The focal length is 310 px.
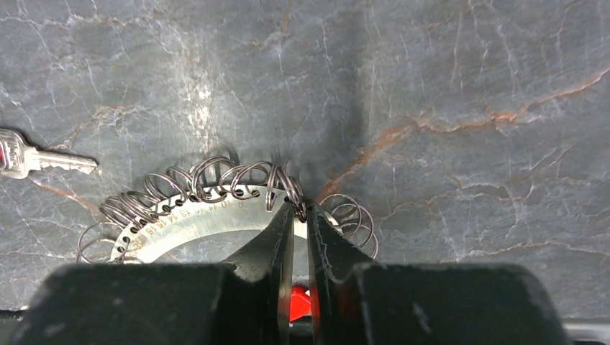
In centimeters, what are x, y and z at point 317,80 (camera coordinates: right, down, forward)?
(0.6, -4.0, 13.6)

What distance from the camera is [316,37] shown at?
12.9cm

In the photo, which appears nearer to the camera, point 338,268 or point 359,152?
point 338,268

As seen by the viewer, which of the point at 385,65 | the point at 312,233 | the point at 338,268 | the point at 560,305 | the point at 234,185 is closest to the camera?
the point at 338,268

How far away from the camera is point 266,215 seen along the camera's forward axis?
0.16 m

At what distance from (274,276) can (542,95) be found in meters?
0.14

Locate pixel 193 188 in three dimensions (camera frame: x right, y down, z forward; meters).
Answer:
(-0.055, 0.008, 0.155)

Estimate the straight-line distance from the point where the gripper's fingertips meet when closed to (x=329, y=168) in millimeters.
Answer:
24

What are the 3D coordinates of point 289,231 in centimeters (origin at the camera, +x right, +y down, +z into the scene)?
(-0.5, 2.0, 10.9)

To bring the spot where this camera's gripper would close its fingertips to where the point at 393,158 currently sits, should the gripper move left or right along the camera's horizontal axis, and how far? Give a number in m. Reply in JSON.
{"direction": "right", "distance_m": 0.044}

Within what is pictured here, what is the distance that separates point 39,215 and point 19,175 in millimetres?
24

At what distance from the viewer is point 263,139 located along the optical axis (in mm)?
146

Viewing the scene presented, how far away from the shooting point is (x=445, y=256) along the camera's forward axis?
0.17 meters

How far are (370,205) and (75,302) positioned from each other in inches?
5.39

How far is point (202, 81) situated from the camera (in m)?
0.14

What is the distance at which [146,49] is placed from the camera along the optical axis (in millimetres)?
134

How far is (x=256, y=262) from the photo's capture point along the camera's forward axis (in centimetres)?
7.8

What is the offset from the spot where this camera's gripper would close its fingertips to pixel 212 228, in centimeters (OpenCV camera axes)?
(-4.6, 1.2, 1.4)

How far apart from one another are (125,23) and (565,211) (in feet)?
0.73

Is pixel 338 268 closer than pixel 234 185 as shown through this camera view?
Yes

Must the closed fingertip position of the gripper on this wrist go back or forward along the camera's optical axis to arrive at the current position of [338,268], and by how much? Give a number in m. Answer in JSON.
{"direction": "back", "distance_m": 0.076}

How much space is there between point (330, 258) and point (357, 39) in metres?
0.09

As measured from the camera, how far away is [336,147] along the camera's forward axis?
0.479 ft

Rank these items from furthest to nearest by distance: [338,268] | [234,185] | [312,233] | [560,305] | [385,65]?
[560,305] > [234,185] > [385,65] > [312,233] > [338,268]

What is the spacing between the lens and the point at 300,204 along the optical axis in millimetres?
150

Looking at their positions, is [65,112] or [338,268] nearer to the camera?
[338,268]

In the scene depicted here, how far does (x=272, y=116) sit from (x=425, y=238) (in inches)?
3.92
